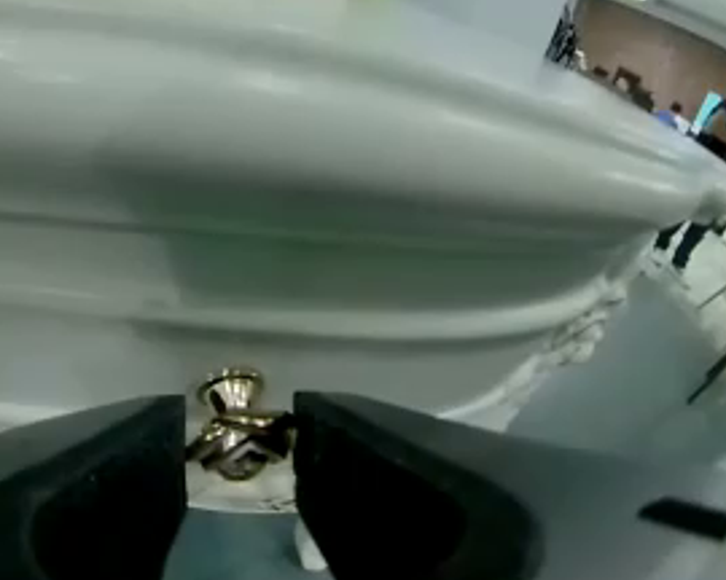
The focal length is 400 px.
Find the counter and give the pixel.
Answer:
(38, 81)

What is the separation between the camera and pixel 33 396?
91 mm

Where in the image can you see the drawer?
(149, 310)

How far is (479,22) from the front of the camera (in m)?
0.56

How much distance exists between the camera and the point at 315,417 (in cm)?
9.6

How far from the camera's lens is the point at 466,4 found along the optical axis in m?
0.52

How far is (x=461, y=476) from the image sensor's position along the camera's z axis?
0.227 feet

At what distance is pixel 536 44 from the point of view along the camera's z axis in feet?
2.17
